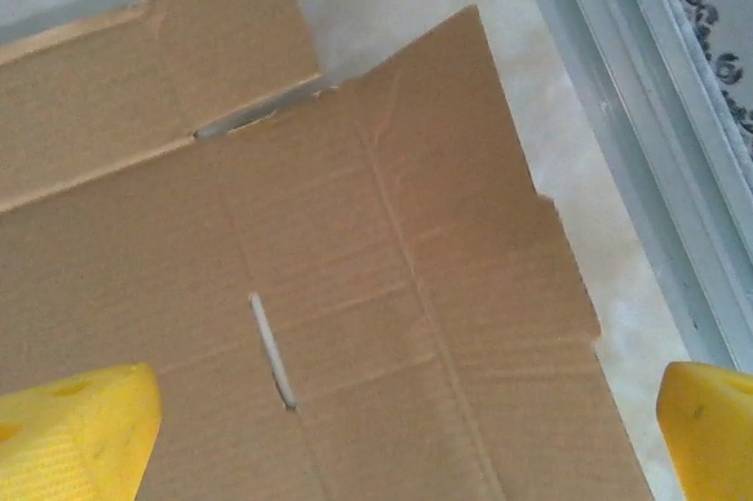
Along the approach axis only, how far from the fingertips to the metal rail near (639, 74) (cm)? 12.8 centimetres
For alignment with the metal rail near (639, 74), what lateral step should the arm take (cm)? 9.0 centimetres to the right
